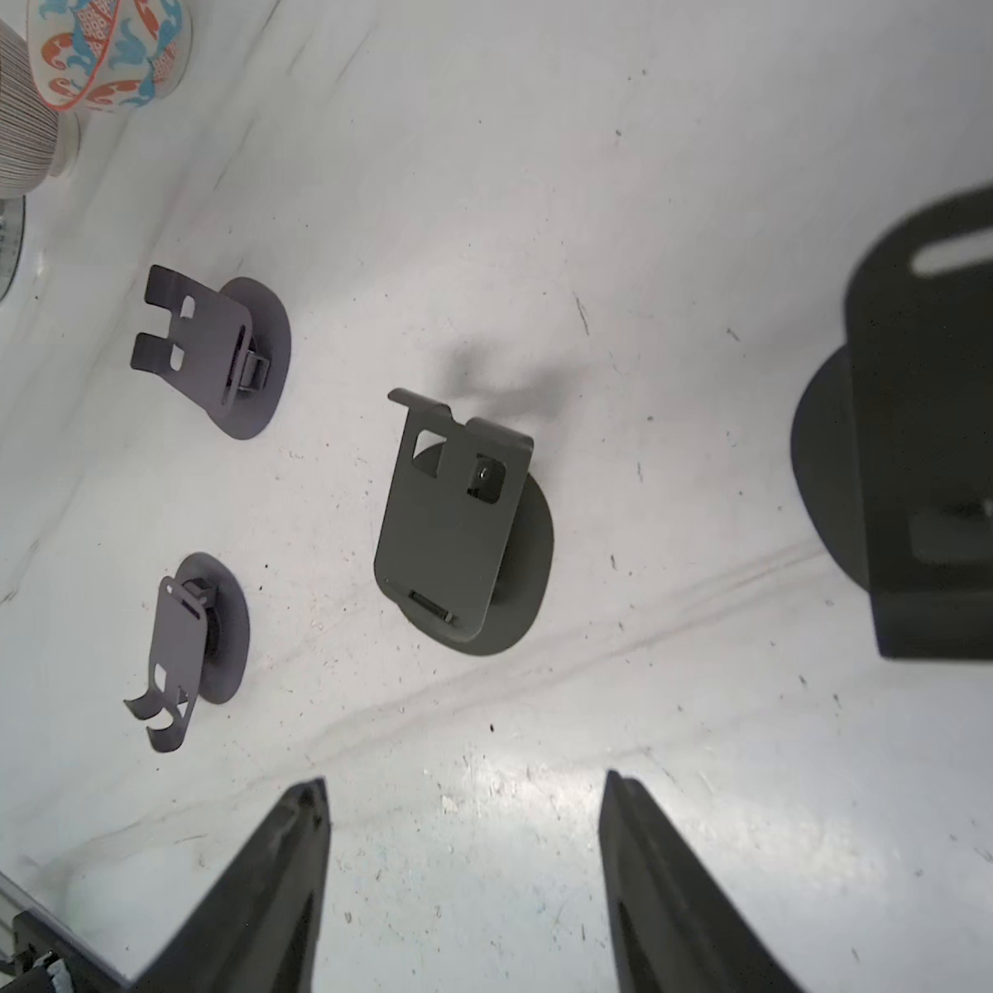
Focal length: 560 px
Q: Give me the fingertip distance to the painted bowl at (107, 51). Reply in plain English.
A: Straight-line range from the fingertips to the painted bowl at (107, 51): 0.388 meters.
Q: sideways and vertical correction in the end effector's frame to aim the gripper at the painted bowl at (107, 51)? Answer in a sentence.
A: To line the gripper up with the painted bowl at (107, 51) in its own frame, it should move 0.191 meters to the left and 0.154 meters up.
